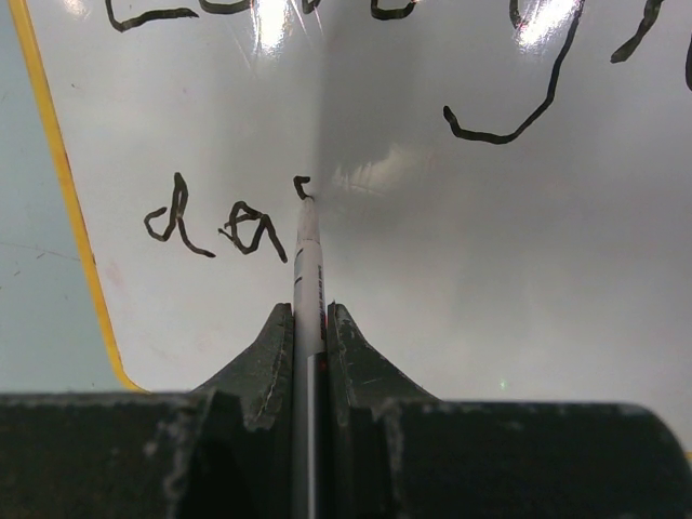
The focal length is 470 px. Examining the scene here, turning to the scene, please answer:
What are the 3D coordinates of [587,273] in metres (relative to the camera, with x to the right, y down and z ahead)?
(0.103, 0.006, 0.206)

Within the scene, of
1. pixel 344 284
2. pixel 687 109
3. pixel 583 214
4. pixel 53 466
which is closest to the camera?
pixel 53 466

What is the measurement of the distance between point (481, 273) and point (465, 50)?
93mm

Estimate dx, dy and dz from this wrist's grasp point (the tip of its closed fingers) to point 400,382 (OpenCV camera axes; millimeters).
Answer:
(20, 5, -63)

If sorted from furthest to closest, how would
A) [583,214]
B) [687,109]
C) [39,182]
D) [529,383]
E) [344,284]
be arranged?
[39,182]
[529,383]
[344,284]
[583,214]
[687,109]

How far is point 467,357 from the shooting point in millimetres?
238

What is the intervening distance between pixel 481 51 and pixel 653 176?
8.3cm

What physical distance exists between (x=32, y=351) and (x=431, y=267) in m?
0.27

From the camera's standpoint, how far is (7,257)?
30.3cm

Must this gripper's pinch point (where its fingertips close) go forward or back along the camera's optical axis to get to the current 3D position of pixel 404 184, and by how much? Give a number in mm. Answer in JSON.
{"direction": "forward", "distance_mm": 35}

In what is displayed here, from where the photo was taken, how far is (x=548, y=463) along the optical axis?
3.2 centimetres

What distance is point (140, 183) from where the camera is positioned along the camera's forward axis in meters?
0.19

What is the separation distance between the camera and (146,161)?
0.593 ft

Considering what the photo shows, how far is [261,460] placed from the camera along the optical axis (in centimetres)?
5.9

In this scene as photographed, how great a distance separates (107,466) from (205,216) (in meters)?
0.17

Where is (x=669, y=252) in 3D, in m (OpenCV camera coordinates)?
(0.133, -0.003, 0.199)

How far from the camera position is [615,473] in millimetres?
32

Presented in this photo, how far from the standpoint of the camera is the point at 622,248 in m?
0.20

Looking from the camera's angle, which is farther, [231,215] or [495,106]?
[231,215]

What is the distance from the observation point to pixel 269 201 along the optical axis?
0.19 m

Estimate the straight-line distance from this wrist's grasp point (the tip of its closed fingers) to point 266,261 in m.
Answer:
0.07

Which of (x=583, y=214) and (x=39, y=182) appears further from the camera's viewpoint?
(x=39, y=182)

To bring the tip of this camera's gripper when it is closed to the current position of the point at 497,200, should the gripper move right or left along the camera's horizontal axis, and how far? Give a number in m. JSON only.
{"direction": "right", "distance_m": 0.070}

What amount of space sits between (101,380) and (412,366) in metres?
0.20

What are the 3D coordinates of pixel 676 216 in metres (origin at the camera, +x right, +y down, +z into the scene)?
(0.129, -0.017, 0.189)

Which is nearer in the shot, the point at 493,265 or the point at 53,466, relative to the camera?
the point at 53,466

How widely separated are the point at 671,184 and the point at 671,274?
45mm
